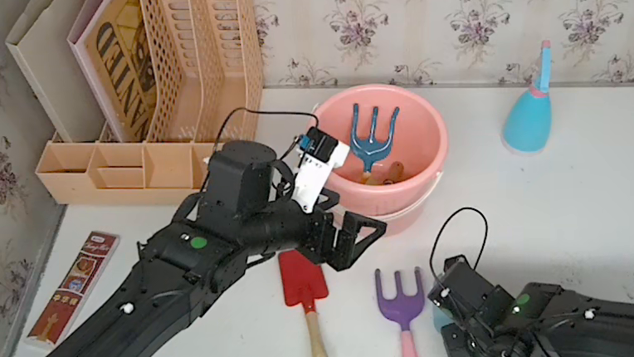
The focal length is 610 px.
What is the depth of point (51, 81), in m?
0.906
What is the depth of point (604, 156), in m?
1.133
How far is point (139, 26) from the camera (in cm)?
102.7
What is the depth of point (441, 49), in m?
1.215
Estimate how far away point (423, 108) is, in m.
0.962
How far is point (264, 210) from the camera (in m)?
0.644
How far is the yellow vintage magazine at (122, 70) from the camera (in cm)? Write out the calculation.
Opposite edges: (113, 2), (131, 138)
Real size ≈ 22.6 cm
Size in pixels = √((131 - 113)² + (138 - 2)²) = 137 px
Distance = focal length × real size / size in pixels = 610 × 22.6 / 137 = 100.6 cm
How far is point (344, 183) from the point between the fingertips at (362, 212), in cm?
9.6
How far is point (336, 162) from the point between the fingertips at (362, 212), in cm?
10.6
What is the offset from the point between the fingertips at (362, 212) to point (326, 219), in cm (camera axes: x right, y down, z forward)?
-3.9, -0.4, -10.3
